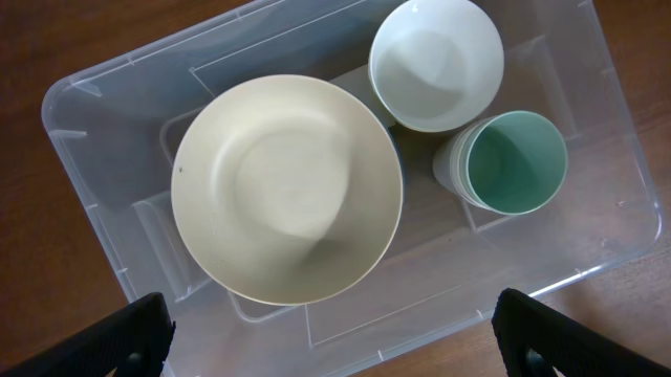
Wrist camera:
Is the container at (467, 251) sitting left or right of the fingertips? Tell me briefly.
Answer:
Looks like right.
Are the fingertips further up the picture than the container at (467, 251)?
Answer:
No.
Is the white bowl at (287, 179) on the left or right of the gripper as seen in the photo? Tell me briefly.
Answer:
Left!
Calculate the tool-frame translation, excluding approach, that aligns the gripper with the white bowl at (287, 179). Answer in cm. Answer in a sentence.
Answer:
Go 5.0 centimetres left and 7.3 centimetres down.
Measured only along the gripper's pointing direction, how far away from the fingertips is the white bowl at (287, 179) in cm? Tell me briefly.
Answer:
Something like 24.7 centimetres.
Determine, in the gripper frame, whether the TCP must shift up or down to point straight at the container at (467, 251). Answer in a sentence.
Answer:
It's down.
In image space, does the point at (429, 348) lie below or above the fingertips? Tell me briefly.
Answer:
The point at (429, 348) appears below the fingertips in the photo.
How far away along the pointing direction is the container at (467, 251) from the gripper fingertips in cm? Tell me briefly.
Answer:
24.4 centimetres ahead.
